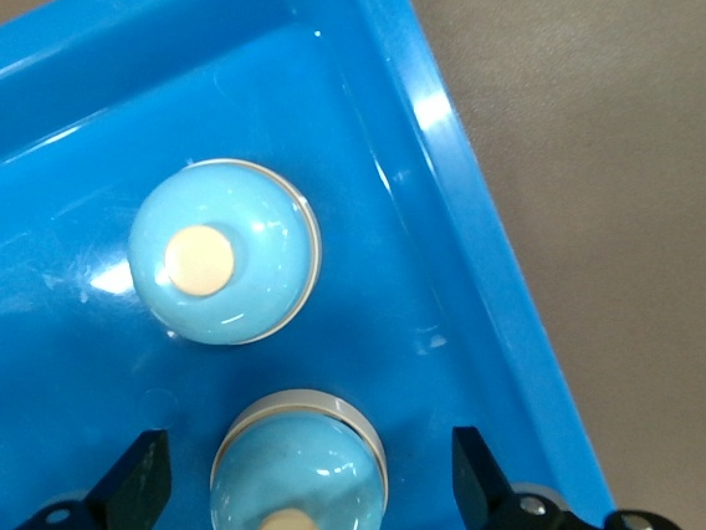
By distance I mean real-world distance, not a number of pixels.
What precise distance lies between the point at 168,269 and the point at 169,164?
0.186ft

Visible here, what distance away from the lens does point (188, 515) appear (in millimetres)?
183

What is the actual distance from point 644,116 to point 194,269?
0.537ft

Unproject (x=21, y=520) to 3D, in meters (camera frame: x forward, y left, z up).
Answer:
(0.182, 0.128, -0.099)

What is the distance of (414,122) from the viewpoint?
14.1 cm

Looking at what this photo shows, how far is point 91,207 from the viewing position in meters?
0.17

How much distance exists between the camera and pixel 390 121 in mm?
155

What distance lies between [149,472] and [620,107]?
0.20 meters

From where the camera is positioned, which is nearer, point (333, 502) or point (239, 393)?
point (333, 502)

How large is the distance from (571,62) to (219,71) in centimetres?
12.5

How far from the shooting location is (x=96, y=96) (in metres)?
0.16

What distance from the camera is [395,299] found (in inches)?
6.93

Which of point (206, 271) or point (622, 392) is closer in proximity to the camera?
point (206, 271)

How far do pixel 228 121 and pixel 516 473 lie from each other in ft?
0.54

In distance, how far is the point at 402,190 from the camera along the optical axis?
169mm

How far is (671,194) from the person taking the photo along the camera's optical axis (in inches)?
6.93

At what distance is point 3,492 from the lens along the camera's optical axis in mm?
181

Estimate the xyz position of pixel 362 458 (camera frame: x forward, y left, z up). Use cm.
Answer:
(15.3, -0.3, -6.2)

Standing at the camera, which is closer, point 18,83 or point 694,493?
point 18,83

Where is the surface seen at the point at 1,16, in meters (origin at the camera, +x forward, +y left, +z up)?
(0.170, 0.128, 0.090)

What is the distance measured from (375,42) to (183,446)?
0.514 ft
